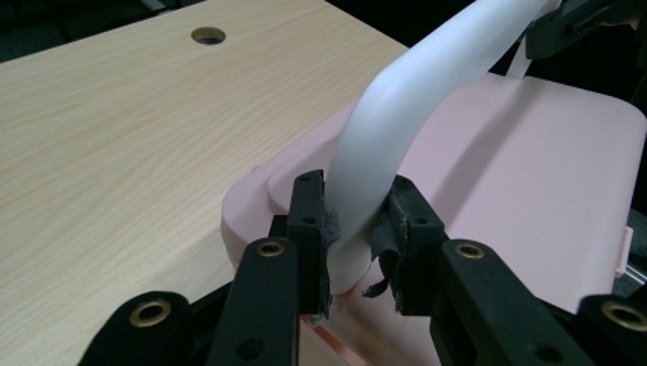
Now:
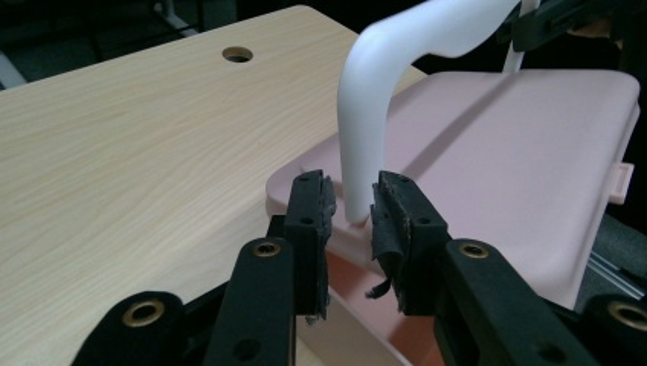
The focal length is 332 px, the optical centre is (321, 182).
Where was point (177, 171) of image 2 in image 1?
[139, 170]
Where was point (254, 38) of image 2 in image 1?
[226, 17]
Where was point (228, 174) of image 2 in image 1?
[196, 171]
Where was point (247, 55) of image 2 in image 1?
[220, 36]
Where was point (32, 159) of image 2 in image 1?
out of view
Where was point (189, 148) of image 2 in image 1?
[153, 143]
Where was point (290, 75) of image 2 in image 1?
[267, 57]
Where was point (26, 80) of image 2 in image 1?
out of view
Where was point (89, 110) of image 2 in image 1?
[36, 104]
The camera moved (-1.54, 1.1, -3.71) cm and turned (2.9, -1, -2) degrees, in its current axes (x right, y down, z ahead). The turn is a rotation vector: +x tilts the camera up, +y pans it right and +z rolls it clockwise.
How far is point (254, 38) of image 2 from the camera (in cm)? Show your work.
Match in image 1: (226, 17)
Lens distortion: small
Corrected for the turn = (226, 17) rotated by (-2.9, 1, 2) degrees = (240, 35)
Disparity in x = 240 - 254 = -14 px
Pixels from centre = 240 - 321 = -81 px
Depth = (focal length · move right - pixels from centre · move ahead) / disparity = (332 · (-1.54) - (-81) · (-3.71)) / (-14) = (-511.28 - 300.51) / (-14) = -811.79 / (-14) = 58.0 cm
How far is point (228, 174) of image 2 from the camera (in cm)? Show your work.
Match in image 1: (196, 171)
Lens distortion: small
Corrected for the turn = (196, 171) rotated by (-2.9, 1, 2) degrees = (203, 184)
Disparity in x = 203 - 228 = -25 px
Pixels from centre = 203 - 321 = -118 px
Depth = (focal length · move right - pixels from centre · move ahead) / disparity = (332 · (-1.54) - (-118) · (-3.71)) / (-25) = (-511.28 - 437.78) / (-25) = -949.06 / (-25) = 38.0 cm
